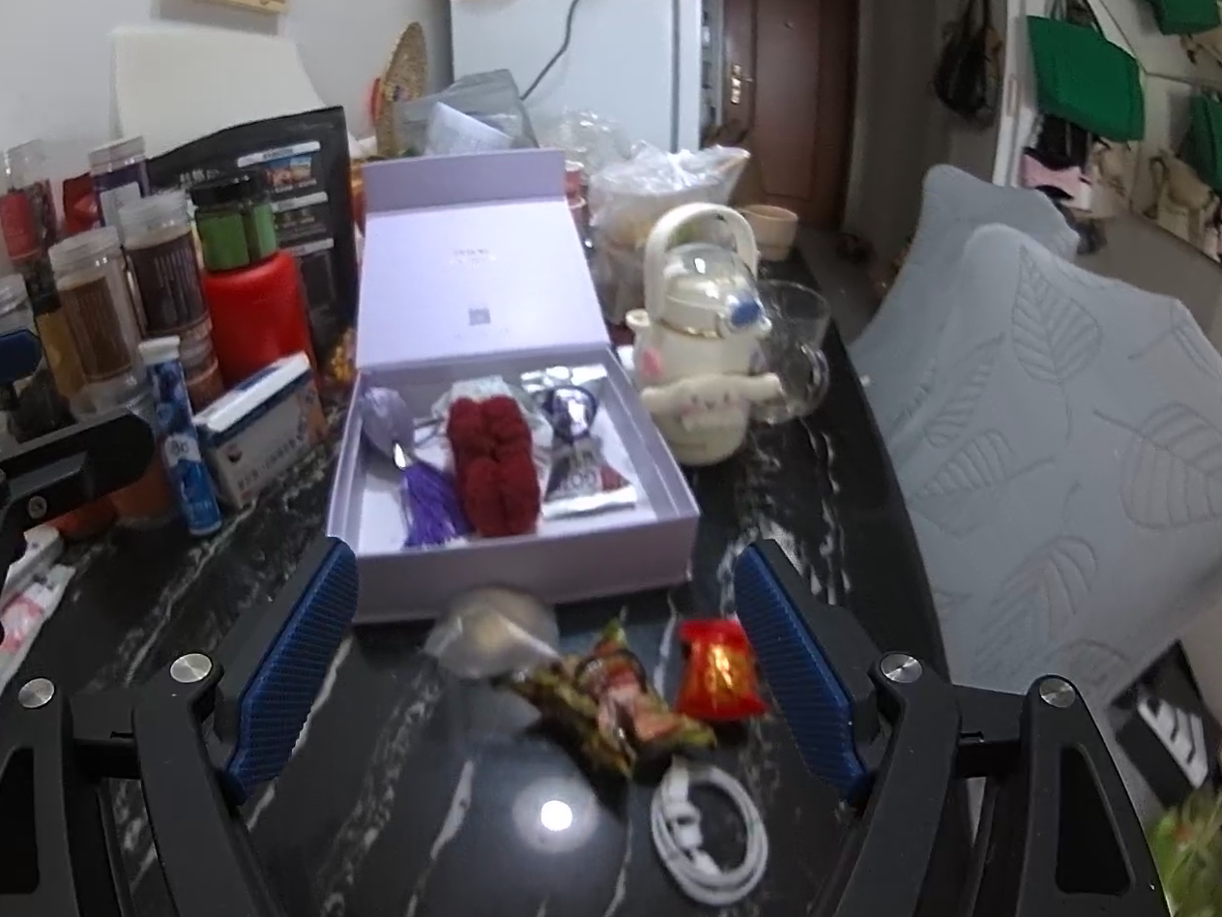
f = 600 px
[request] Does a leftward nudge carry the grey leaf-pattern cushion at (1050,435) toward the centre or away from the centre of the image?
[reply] toward the centre
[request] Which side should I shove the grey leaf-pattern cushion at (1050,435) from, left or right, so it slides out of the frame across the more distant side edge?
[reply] right
